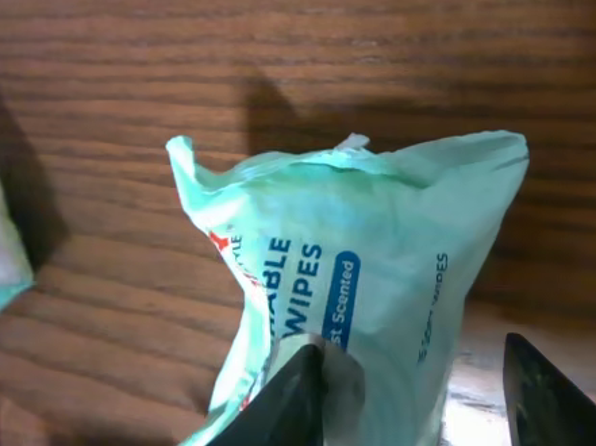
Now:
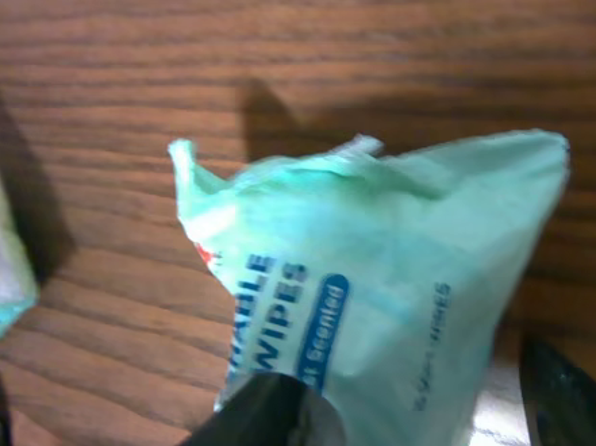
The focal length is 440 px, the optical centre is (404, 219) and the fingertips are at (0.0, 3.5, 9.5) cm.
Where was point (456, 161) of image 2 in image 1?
[438, 155]
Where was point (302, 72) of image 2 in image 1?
[294, 72]
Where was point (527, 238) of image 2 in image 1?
[500, 217]
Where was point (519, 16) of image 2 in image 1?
[485, 28]
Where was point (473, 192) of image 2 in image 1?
[454, 181]
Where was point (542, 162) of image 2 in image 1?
[507, 156]
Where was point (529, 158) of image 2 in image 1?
[496, 153]
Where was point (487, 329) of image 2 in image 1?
[463, 295]
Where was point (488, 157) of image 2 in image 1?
[464, 151]
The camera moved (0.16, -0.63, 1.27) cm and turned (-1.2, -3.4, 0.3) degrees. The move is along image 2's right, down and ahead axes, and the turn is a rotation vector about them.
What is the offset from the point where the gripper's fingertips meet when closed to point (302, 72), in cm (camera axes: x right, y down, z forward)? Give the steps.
Same point in image 1: (294, 72)
Lens distortion: small
Corrected for the turn = (294, 72) rotated by (1.2, 3.4, -0.3) degrees = (320, 64)
Shift in x = 320 - 302 = 18 px
Pixels from centre = 320 - 404 = -84 px
Depth = (focal length · move right - pixels from centre · move ahead) / shift = (440 · 0.16 - (-84) · 1.27) / 18 = (70.4 - (-106.68)) / 18 = 177.08 / 18 = 9.8 cm
Right of the camera = (x - centre x) · depth / focal length = (302 - 404) · 9.8 / 440 = -2.3 cm
Down from the camera = (y - centre y) · depth / focal length = (72 - 219) · 9.8 / 440 = -3.3 cm
From the fingertips = (right, down, depth) - fingertips = (-2.3, -3.3, 9.8) - (0.0, 3.5, 9.5) = (-2.3, -6.8, 0.3) cm
Is that point where the fingertips would close? no
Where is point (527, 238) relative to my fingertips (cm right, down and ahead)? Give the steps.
Same point in image 1: (500, 217)
Lens distortion: small
Corrected for the turn = (500, 217) rotated by (1.2, 3.4, -0.3) degrees = (528, 207)
Shift in y = 207 - 238 = -31 px
Pixels from centre = 207 - 219 = -12 px
Depth = (focal length · move down - pixels from centre · move ahead) / shift = (440 · (-0.63) - (-12) · 1.27) / (-31) = (-277.2 - (-15.24)) / (-31) = -261.96 / (-31) = 8.5 cm
Right of the camera = (x - centre x) · depth / focal length = (527 - 404) · 8.5 / 440 = 2.4 cm
Down from the camera = (y - centre y) · depth / focal length = (238 - 219) · 8.5 / 440 = 0.4 cm
From the fingertips = (right, down, depth) - fingertips = (2.4, 0.4, 8.5) - (0.0, 3.5, 9.5) = (2.4, -3.1, -1.0) cm
Is that point where the fingertips would close? no
